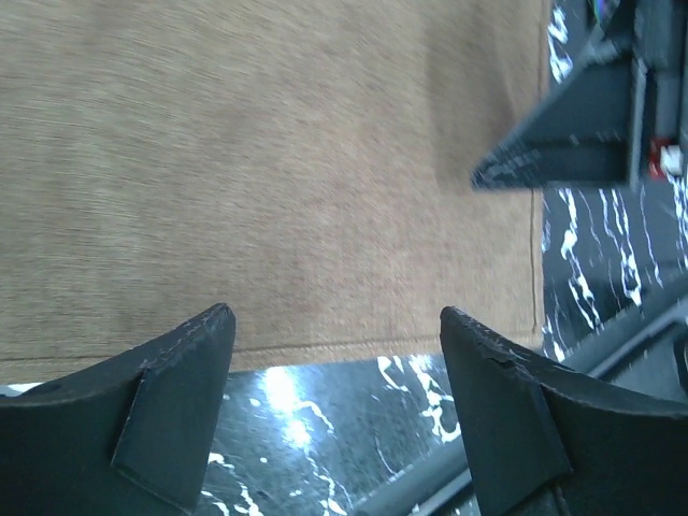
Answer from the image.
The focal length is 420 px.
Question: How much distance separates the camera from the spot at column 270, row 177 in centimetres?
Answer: 21.5 centimetres

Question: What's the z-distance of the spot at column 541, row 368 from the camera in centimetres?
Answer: 9.2 centimetres

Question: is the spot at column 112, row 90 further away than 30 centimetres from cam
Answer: no

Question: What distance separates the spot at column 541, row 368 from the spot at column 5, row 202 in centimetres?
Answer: 20.1 centimetres

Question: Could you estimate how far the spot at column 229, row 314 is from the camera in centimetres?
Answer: 14.0 centimetres

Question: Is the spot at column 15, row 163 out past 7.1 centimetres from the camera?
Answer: yes

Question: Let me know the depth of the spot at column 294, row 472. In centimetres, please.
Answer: 21.7 centimetres

